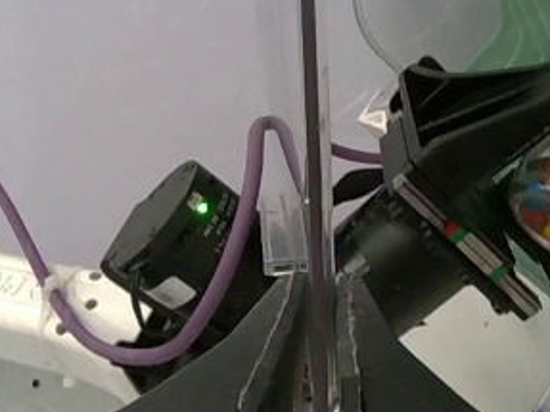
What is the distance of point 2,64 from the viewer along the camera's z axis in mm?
840

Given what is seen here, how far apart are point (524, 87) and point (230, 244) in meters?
0.133

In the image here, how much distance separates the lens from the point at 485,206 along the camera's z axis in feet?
0.968

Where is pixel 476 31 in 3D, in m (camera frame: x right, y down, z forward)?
(0.223, -0.193, 0.813)

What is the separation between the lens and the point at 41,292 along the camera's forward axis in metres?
0.436

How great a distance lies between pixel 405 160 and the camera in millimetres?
282

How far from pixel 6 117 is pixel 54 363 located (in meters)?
0.503

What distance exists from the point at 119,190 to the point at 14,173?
120 millimetres

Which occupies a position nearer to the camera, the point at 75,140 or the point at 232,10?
the point at 232,10

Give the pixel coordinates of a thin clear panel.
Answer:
(303, 23)

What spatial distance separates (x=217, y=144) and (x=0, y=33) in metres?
0.255

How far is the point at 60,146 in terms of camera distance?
882 mm

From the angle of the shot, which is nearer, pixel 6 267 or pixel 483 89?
pixel 483 89

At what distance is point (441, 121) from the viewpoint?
29.7cm

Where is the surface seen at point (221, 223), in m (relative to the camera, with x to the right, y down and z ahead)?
(-0.022, 0.007, 0.321)

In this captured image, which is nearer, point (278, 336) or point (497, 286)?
point (278, 336)

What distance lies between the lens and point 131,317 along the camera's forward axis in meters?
0.409

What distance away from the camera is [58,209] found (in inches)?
36.24
